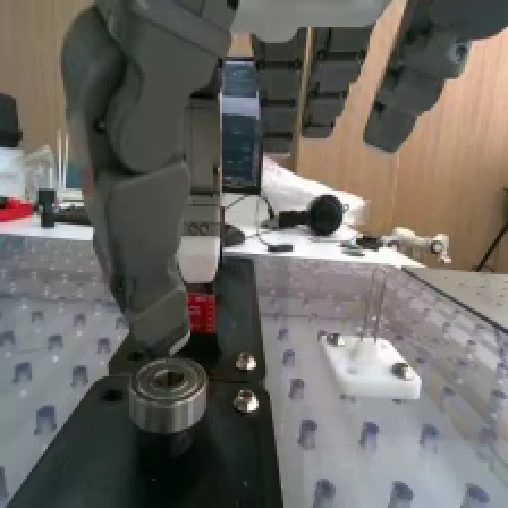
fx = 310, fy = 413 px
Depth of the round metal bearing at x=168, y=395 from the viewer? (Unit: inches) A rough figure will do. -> Approximately 4 inches.
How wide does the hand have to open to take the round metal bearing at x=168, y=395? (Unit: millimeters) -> I'd estimate 21 millimeters.
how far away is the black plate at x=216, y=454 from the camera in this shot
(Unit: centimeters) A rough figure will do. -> Close to 10 centimeters.
